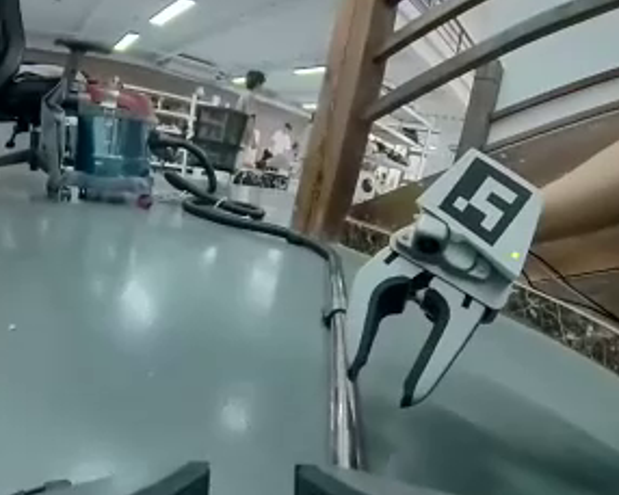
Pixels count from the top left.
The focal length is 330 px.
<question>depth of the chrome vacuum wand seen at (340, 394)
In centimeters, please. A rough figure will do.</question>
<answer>33 centimeters</answer>
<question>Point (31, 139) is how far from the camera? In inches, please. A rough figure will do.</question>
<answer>47 inches</answer>
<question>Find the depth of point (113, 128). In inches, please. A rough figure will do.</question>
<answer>42 inches</answer>
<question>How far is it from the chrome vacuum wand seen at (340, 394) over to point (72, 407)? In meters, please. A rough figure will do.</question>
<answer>0.27 meters</answer>
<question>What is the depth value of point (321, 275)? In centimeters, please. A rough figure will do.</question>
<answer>82 centimeters</answer>
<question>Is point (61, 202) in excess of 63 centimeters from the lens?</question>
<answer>yes</answer>
